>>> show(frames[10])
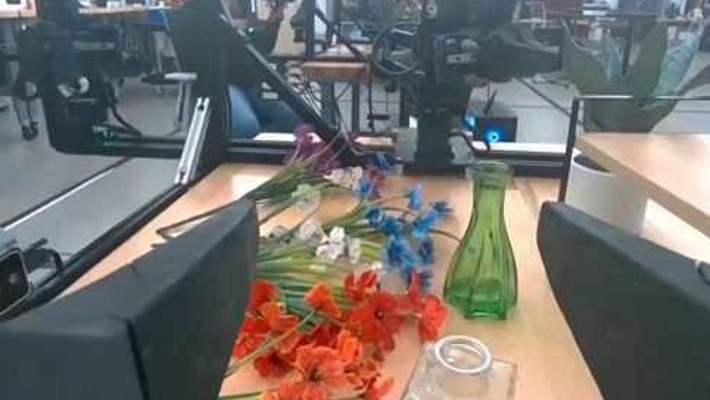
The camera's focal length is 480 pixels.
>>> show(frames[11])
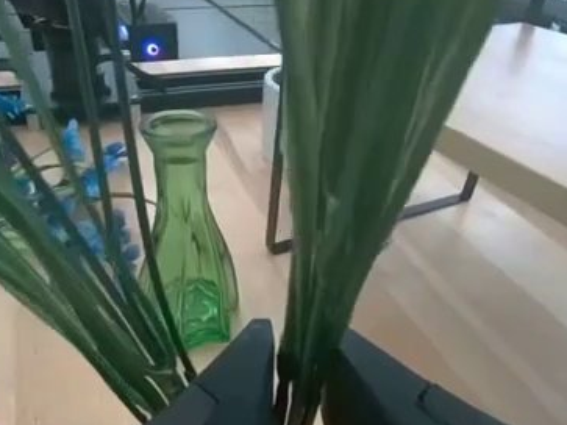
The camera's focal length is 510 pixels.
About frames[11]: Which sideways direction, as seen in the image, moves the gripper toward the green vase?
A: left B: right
A

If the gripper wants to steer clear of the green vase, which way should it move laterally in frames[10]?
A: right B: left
B

